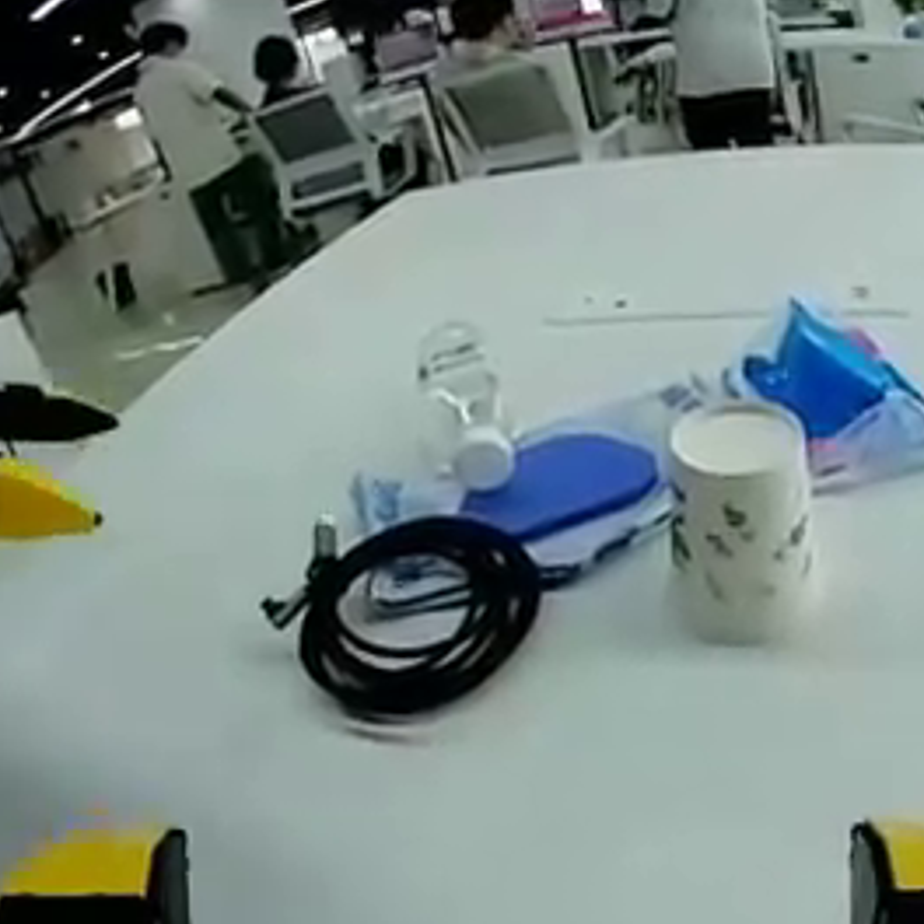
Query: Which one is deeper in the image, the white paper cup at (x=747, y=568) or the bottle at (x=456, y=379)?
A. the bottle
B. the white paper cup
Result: A.
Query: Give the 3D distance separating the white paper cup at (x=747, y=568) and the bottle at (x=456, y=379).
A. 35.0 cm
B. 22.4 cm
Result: B.
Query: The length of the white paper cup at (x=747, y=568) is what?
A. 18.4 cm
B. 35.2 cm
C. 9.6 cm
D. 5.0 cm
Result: C.
